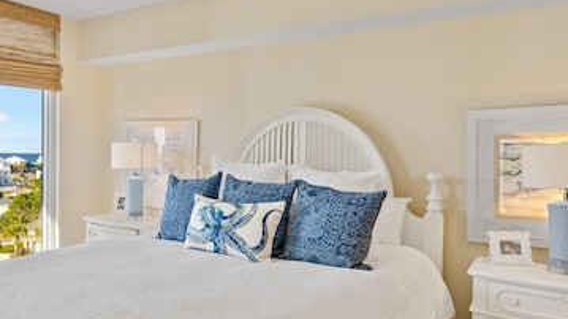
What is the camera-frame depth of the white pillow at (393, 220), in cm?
293.4
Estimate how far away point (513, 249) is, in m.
2.629
